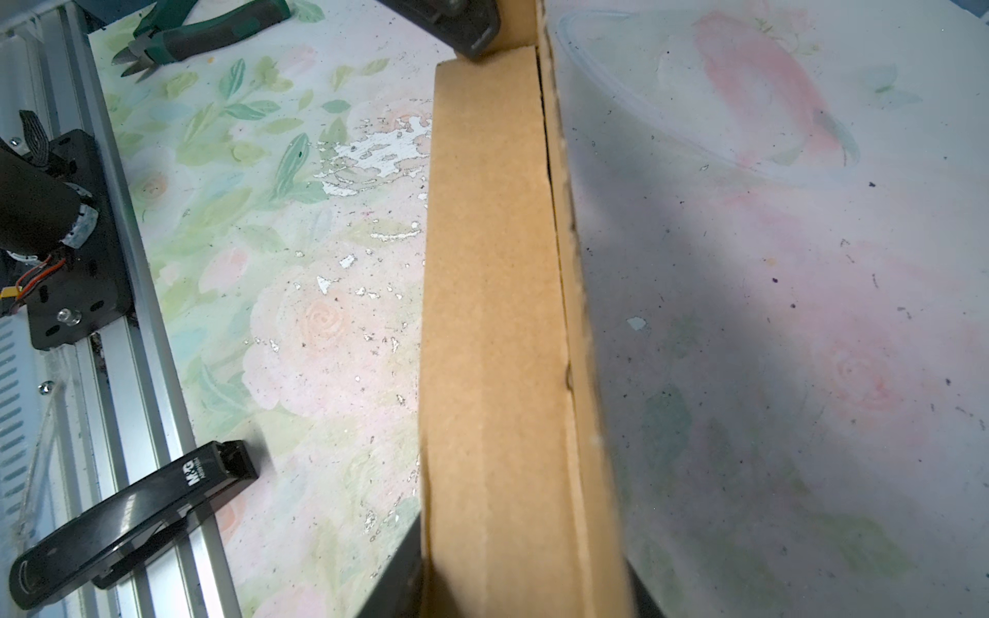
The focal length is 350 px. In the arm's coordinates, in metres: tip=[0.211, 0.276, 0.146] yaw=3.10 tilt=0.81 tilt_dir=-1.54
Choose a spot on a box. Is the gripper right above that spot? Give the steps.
Box: pixel (519, 513)
Going straight down, the gripper lands at: (499, 523)
Offset right in the image ≈ 0.006 m
Offset up in the image ≈ 0.006 m
Image right, in the arm's axes = (cos(yaw), sin(yaw)) = (cos(3.10), sin(3.10)) = (-0.999, 0.042)
Image up, in the arm's axes = (-sin(yaw), cos(yaw)) = (-0.042, -0.999)
Move = offset right × image right + offset up × image up = 0.006 × (-0.999, 0.042) + 0.006 × (-0.042, -0.999) = (-0.006, -0.006) m
New position = tip + move = (0.211, 0.276) + (-0.006, -0.006) = (0.205, 0.270) m
Distance to move = √((-0.006)² + (-0.006)²) = 0.008 m
Lined up (within 0.02 m)? 0.008 < 0.02, so yes
